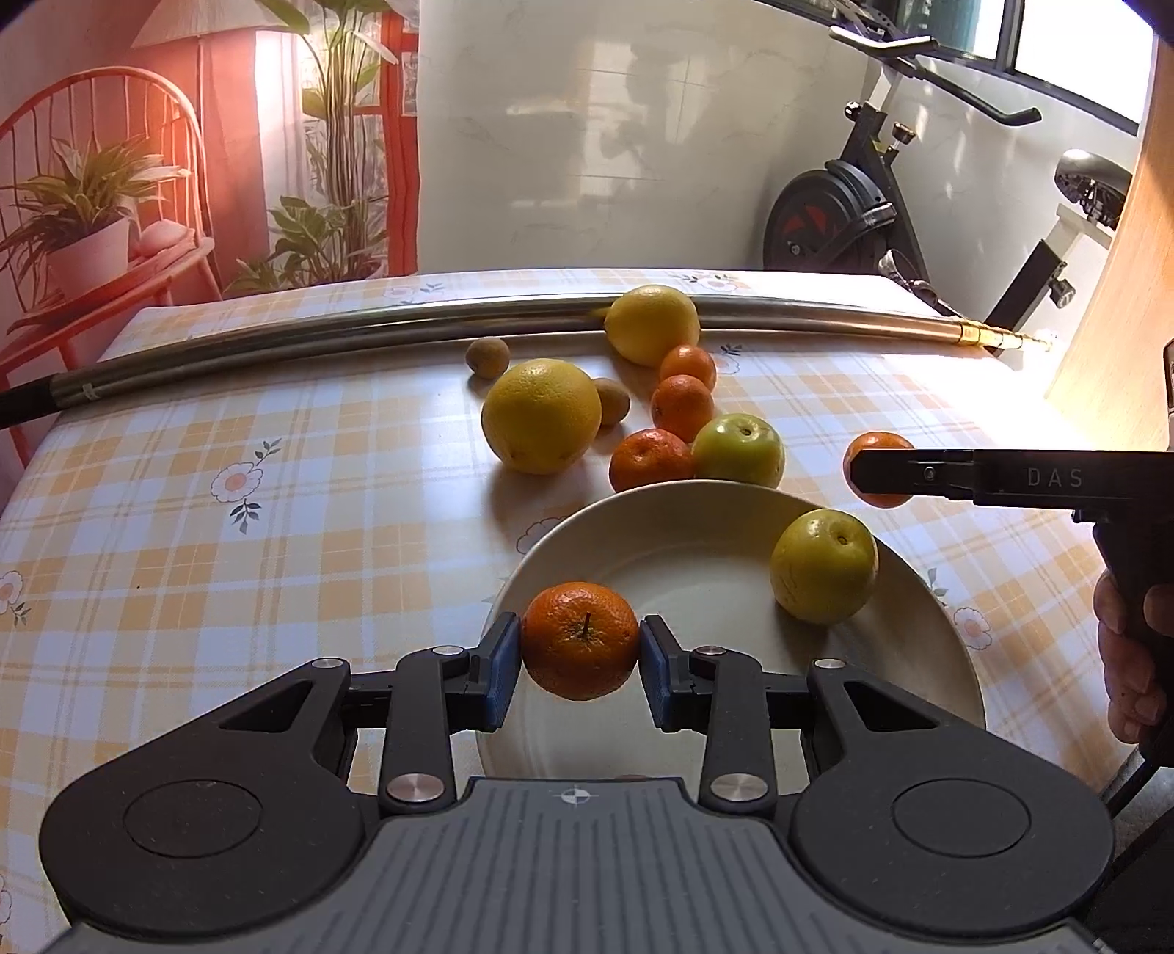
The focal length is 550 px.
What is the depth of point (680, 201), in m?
1.390
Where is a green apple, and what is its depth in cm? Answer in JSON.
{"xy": [739, 448], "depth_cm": 24.8}
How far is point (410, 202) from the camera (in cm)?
102.0
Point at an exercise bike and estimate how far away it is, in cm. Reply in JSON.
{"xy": [841, 216], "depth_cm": 109.3}
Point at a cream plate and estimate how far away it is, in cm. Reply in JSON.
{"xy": [682, 551], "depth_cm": 23.8}
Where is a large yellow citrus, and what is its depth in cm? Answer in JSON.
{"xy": [540, 412], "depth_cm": 24.5}
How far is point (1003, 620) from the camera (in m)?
0.226
